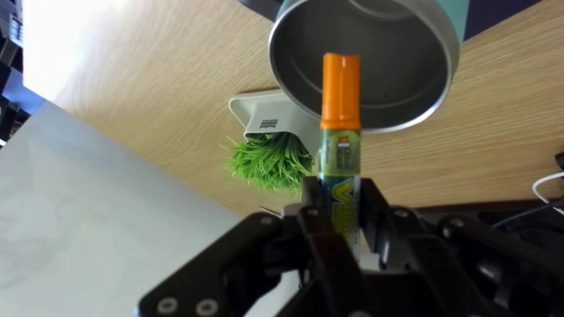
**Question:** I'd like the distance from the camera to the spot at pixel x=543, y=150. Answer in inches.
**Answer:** 12.8 in

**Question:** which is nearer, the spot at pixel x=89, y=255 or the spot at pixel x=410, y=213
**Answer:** the spot at pixel x=410, y=213

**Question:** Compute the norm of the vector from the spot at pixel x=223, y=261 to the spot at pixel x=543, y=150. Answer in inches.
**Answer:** 14.3 in

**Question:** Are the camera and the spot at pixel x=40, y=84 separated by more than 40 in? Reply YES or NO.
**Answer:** NO

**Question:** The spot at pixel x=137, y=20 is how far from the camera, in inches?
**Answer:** 14.4 in

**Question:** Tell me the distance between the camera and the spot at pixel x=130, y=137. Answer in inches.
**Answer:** 26.0 in

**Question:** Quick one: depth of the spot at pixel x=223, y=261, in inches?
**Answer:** 3.8 in

